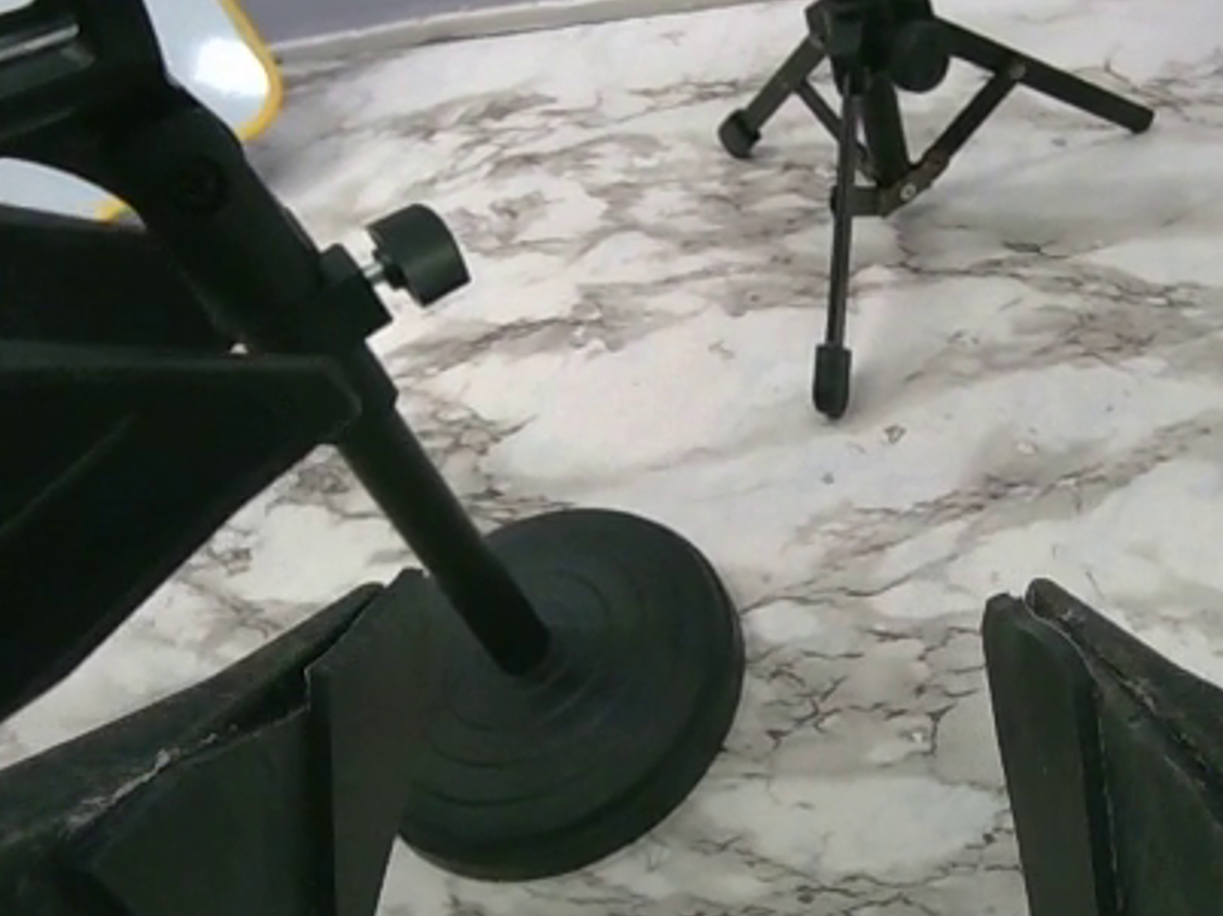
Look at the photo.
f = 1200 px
To crop this photo so the black mic tripod at x=883, y=38 is cut out but the small knob at x=418, y=254 stays in, which side should be trimmed: right or left?
=> Right.
From this camera angle, which side of the black mic tripod at x=883, y=38 should you avoid searching to find the small knob at x=418, y=254: right or left?
=> Right.
Would an on-camera flash light the black mic tripod at x=883, y=38 less strongly than the small knob at x=418, y=254?
=> Yes.
